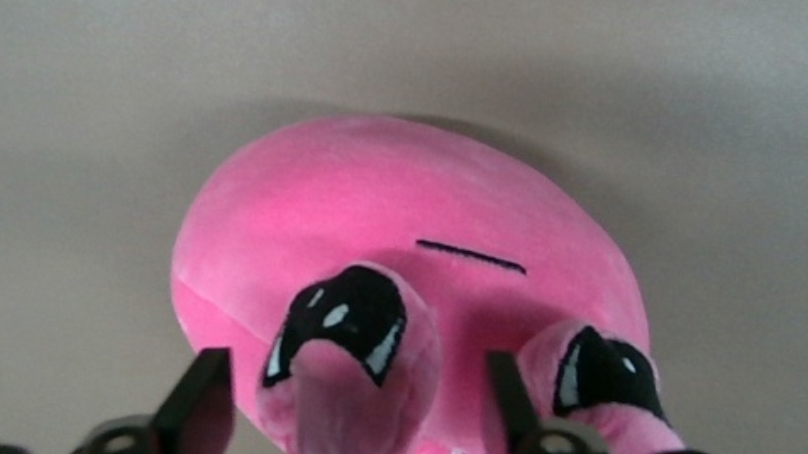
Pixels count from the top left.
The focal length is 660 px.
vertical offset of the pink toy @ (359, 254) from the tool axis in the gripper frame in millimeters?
31 mm up

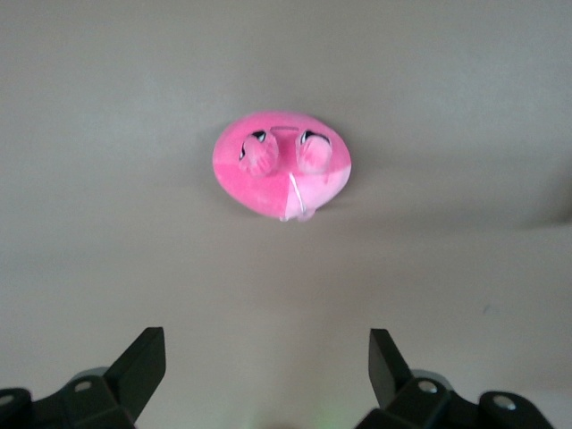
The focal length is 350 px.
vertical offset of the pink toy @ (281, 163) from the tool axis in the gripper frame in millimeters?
106 mm up

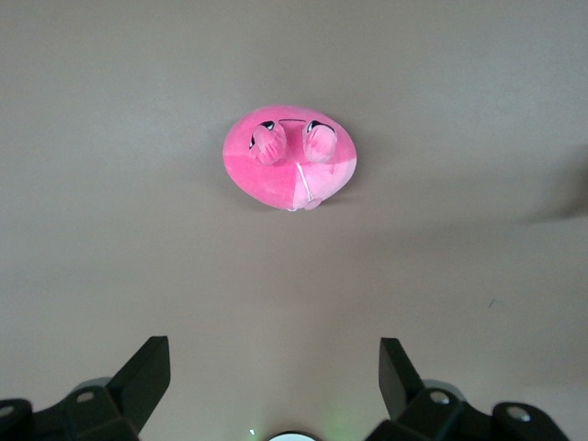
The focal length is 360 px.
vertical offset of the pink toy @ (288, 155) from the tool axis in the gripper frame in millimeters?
123 mm up

